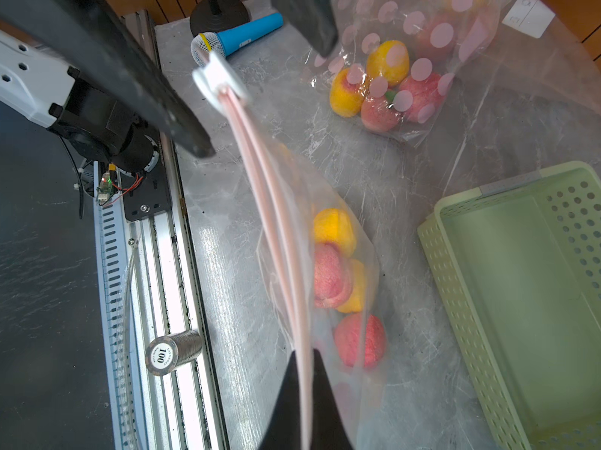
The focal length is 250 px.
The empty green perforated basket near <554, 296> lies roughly 17.1 in from the fingertips.
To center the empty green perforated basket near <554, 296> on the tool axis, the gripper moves 13.6 in to the right and 6.2 in down.
